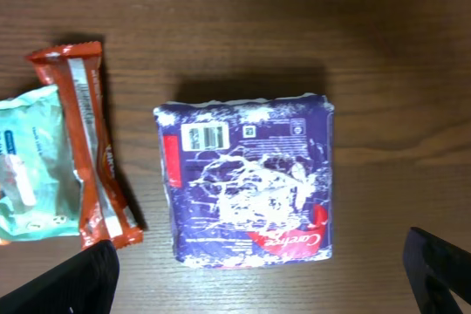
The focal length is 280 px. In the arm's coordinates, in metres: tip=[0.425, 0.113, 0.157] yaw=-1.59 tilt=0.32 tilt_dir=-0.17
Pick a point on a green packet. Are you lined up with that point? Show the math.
Green packet: at (22, 134)
Where the gripper would land: (246, 191)
Gap right in the image ≈ -0.164 m
Gap up in the image ≈ 0.037 m
Image right, in the arm's axes = (cos(yaw), sin(yaw)) = (cos(-1.59), sin(-1.59)) = (-0.019, -1.000)
Image up, in the arm's axes = (-sin(yaw), cos(yaw)) = (1.000, -0.019)
Move = gap right · image right + gap up · image up = -0.164 · (-0.019, -1.000) + 0.037 · (1.000, -0.019) = (0.040, 0.163) m
Target = tip + move = (0.425, 0.113) + (0.040, 0.163) = (0.465, 0.276) m
Distance to move = √(0.040² + 0.163²) = 0.168 m
Lined up (within 0.02 m)? 0.168 ≥ 0.02, so no
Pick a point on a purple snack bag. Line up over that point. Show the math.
Purple snack bag: at (247, 152)
Where the gripper would land: (246, 191)
Gap right in the image ≈ 0.001 m
Gap up in the image ≈ 0.026 m
Image right, in the arm's axes = (cos(yaw), sin(yaw)) = (cos(-1.59), sin(-1.59)) = (-0.019, -1.000)
Image up, in the arm's axes = (-sin(yaw), cos(yaw)) = (1.000, -0.019)
Move = gap right · image right + gap up · image up = 0.001 · (-0.019, -1.000) + 0.026 · (1.000, -0.019) = (0.026, -0.001) m
Target = tip + move = (0.425, 0.113) + (0.026, -0.001) = (0.451, 0.112) m
Distance to move = √(0.026² + (-0.001)²) = 0.026 m
Lined up to begin with (within 0.02 m)? 0.026 ≥ 0.02, so no
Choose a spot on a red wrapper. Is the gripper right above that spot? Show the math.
Red wrapper: at (66, 64)
Where the gripper would land: (246, 191)
Gap right in the image ≈ -0.137 m
Gap up in the image ≈ 0.090 m
Image right, in the arm's axes = (cos(yaw), sin(yaw)) = (cos(-1.59), sin(-1.59)) = (-0.019, -1.000)
Image up, in the arm's axes = (-sin(yaw), cos(yaw)) = (1.000, -0.019)
Move = gap right · image right + gap up · image up = -0.137 · (-0.019, -1.000) + 0.090 · (1.000, -0.019) = (0.093, 0.135) m
Target = tip + move = (0.425, 0.113) + (0.093, 0.135) = (0.518, 0.248) m
Distance to move = √(0.093² + 0.135²) = 0.164 m
Lined up (within 0.02 m)? 0.164 ≥ 0.02, so no
